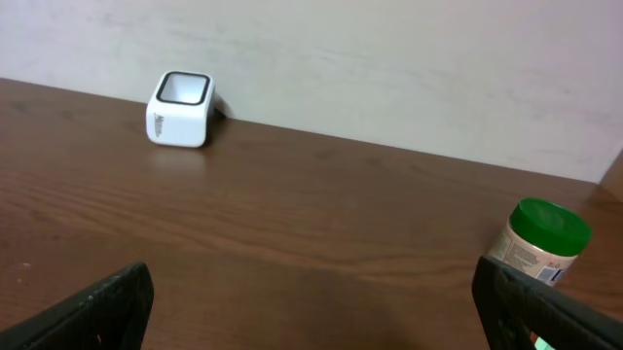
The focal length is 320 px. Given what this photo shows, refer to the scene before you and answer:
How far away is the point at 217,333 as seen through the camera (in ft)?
0.81

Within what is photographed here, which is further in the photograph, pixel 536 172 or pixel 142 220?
pixel 536 172

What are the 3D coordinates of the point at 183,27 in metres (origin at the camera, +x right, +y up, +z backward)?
(-0.216, 0.253, -0.542)

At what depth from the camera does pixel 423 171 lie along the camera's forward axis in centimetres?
54.8

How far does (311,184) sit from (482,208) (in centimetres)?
26.0

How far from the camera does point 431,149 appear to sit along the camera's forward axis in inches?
24.49

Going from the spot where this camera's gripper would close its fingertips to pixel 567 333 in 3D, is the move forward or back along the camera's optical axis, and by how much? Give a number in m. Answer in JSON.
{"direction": "back", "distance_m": 0.033}

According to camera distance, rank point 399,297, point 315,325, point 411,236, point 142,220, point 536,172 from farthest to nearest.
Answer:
point 536,172 > point 411,236 > point 142,220 > point 399,297 > point 315,325

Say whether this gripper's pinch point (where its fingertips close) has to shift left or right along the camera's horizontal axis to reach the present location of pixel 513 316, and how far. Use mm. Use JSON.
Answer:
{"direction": "right", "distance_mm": 51}

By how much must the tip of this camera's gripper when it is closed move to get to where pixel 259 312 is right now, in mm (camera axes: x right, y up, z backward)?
(-42, -84, -174)

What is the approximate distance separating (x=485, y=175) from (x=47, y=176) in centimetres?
67.0

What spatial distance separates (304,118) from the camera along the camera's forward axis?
23.99 inches

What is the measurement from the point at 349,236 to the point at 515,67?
43.2 centimetres

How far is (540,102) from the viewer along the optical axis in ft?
1.84

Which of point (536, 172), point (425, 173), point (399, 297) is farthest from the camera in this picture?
point (536, 172)

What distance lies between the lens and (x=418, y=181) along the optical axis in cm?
51.6

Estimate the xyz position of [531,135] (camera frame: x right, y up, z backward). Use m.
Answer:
(0.421, 0.072, -0.592)

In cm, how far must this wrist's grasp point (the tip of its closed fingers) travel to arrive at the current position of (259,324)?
19.2

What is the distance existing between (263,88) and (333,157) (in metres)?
0.19

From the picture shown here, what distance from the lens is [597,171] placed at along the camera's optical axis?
617 mm

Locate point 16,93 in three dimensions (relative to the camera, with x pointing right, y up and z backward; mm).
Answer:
(-524, 143, -561)

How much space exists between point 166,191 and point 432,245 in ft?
1.09

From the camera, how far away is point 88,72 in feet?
1.96

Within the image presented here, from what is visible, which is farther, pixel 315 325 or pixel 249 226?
pixel 249 226

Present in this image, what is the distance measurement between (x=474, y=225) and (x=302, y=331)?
0.30 meters

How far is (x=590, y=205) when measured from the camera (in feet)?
1.76

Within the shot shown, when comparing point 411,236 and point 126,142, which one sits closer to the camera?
point 411,236
